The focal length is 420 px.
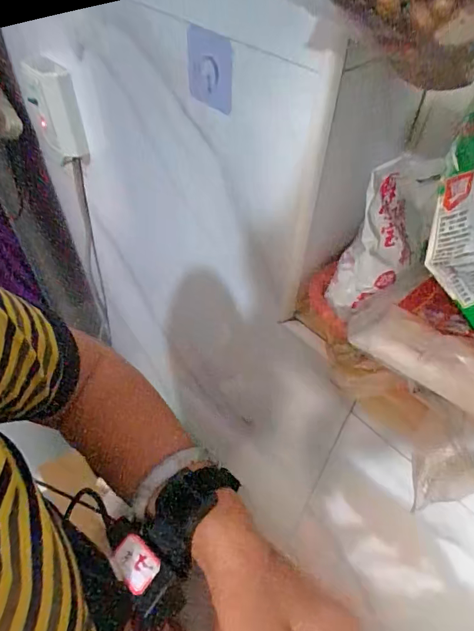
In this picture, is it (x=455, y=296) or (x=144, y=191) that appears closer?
(x=455, y=296)

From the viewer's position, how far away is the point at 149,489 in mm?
301

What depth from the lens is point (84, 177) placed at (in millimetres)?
701

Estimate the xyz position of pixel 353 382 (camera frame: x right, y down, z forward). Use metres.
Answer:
(0.093, 0.054, 0.335)

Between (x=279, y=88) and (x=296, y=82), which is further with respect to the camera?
(x=279, y=88)

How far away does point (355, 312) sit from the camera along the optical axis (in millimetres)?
372

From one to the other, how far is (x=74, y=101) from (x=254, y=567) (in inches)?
23.54

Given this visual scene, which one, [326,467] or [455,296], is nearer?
[455,296]

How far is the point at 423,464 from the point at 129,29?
0.47 m

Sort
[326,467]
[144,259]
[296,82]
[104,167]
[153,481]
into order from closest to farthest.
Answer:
1. [153,481]
2. [296,82]
3. [326,467]
4. [104,167]
5. [144,259]

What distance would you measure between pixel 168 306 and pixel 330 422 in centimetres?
39.9

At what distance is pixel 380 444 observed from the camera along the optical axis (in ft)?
1.44

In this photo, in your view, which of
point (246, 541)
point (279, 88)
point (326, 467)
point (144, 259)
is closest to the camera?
point (246, 541)

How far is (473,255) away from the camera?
1.055ft

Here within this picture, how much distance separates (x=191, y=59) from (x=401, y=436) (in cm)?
39.5

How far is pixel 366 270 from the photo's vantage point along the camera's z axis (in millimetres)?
366

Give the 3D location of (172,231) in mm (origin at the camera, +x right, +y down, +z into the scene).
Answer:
(-100, -130, 649)

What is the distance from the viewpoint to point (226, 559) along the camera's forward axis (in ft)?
0.86

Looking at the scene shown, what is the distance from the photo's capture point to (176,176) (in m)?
0.54

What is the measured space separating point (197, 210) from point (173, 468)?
0.37 meters

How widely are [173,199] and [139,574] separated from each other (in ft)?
1.49

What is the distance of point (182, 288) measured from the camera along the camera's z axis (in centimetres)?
73.7

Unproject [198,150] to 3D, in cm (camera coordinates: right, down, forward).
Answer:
(-4.1, -17.7, 44.8)
